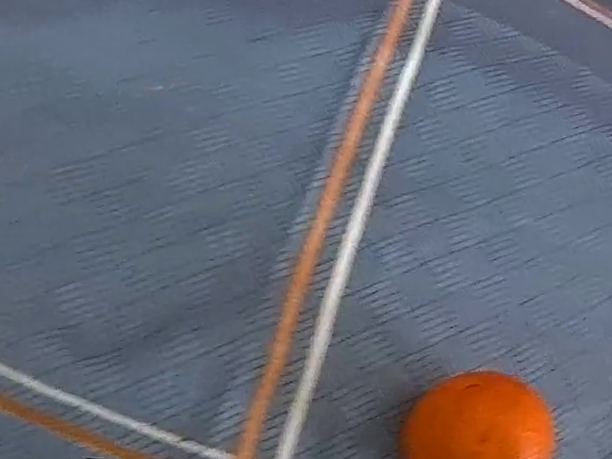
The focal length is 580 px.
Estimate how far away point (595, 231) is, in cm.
18.6
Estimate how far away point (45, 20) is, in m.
0.157
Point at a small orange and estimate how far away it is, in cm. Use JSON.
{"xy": [475, 440], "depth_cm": 12.4}
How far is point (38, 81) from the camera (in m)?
0.150
